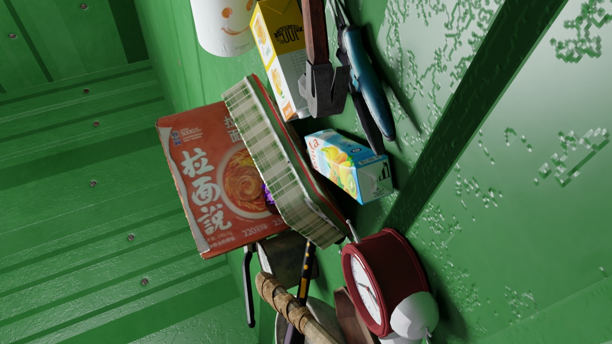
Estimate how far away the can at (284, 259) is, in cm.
81.8
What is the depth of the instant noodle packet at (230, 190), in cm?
78.0
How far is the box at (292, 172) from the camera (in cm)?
58.5
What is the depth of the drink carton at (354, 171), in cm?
47.6
